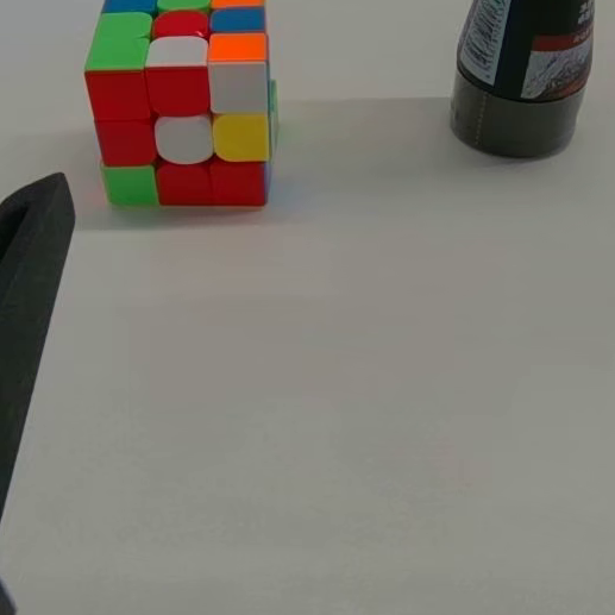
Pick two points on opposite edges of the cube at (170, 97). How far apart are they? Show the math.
True span ≈ 5.8 cm
Edge pixels: (89, 101), (274, 94)
Span in pixels = sqrt((274 - 89)^2 + (101 - 94)^2) = 185 px
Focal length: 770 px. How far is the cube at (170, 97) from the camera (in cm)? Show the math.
Distance from the camera = focal length * true span / span in pixels = 770 * 5.8 / 185 = 24.1 cm
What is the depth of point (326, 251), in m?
0.249
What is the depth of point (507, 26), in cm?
25.0
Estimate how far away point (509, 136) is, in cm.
27.7
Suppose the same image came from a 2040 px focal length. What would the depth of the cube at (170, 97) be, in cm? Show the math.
Distance from the camera = focal length * true span / span in pixels = 2040 * 5.8 / 185 = 64.0 cm
